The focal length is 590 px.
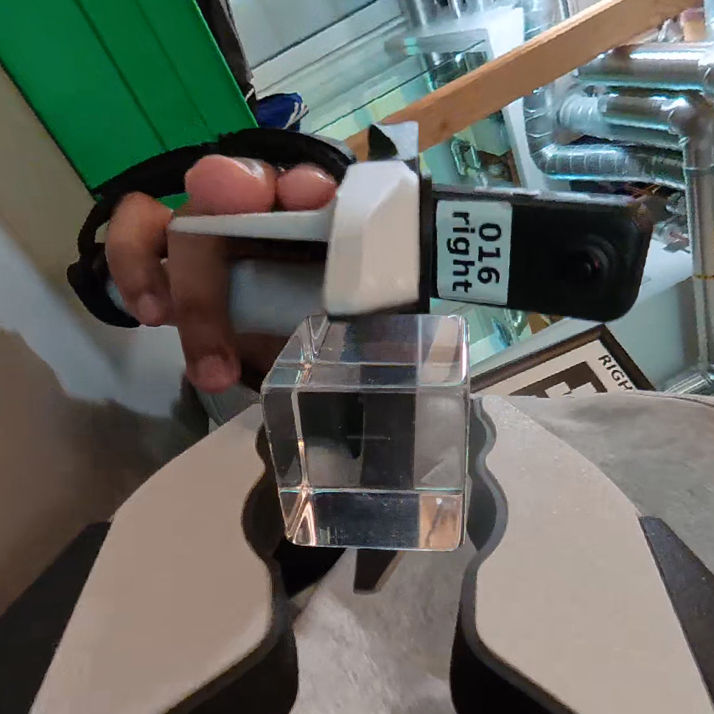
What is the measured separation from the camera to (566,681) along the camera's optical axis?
0.062 meters

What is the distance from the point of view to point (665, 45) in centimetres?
272.2

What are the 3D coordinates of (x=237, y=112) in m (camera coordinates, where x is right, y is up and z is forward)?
(-0.062, 0.125, 0.351)

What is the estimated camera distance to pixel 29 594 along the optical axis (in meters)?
0.077

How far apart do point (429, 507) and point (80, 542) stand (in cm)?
6.1

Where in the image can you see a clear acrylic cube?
(364, 429)

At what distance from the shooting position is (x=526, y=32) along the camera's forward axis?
396.6 centimetres

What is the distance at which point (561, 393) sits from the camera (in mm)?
928

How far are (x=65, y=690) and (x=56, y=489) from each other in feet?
0.413

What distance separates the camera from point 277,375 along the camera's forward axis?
111 millimetres

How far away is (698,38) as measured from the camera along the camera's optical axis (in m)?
3.064

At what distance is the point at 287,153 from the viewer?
0.576 ft

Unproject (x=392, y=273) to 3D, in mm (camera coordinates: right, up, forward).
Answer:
(7, 14, 117)
